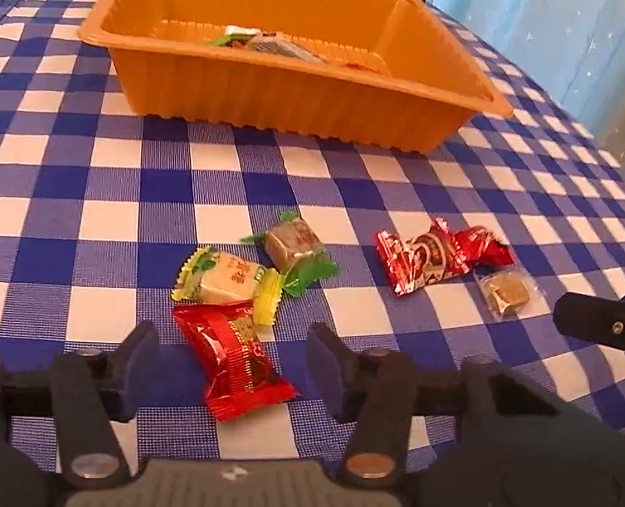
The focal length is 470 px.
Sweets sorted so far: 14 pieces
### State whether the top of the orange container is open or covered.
Open at the top

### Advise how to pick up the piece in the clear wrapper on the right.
Close the fingers gently around its solid middle rather than pinching the loose clear wrapping.

### Hey, which is nearer the camera, pixel (416, 105) or pixel (421, 448)? Answer in JSON.
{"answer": "pixel (421, 448)"}

### Camera distance of the shiny red wrapper at pixel (237, 360) (inches)? Answer in JSON.
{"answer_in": 6.4}

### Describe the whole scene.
Several small wrapped sweets lie on a blue and white checked tablecloth, with red, yellow, green and clear wrappers among them. An orange plastic bin with a few more wrapped items inside sits behind them. Dark gripper fingers reach in from the bottom of the view.

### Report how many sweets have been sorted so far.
So far, 14 pieces have been sorted.

